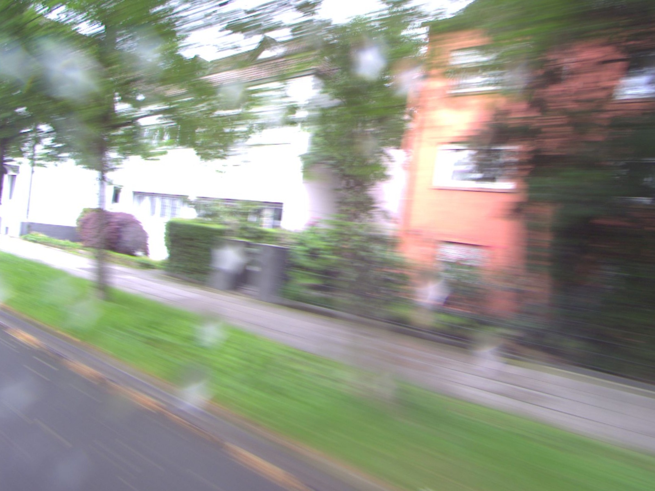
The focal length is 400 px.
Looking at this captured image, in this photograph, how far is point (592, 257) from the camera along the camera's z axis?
592 centimetres

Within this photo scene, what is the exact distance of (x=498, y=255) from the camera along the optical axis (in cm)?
1132

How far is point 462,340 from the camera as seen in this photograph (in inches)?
295

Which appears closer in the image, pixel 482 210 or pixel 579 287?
pixel 579 287

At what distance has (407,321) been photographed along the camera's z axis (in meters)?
8.48

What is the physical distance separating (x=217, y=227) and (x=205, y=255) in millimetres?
864

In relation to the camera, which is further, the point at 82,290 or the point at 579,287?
the point at 82,290

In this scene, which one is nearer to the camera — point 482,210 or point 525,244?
point 525,244

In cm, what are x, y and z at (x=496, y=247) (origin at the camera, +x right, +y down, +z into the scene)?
(449, 6, 1045)

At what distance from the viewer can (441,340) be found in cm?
710

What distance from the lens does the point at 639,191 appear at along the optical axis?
17.2 feet

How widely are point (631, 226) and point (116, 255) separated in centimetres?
1586

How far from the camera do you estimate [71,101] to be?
833 centimetres

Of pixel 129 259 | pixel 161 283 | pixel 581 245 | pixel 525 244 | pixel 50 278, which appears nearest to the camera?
pixel 581 245

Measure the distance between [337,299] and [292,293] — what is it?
1789 mm

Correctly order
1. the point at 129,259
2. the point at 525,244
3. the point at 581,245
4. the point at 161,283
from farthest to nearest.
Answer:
the point at 129,259, the point at 161,283, the point at 525,244, the point at 581,245

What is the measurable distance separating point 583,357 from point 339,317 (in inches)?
185

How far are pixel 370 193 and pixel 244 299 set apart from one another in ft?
30.5

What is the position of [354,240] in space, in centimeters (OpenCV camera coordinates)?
(26, -4, 373)

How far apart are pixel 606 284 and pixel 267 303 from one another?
22.5ft

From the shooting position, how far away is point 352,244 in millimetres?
3717

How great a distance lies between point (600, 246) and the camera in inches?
226

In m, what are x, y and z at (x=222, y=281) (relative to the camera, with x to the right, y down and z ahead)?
(-2.80, 0.93, 11.00)
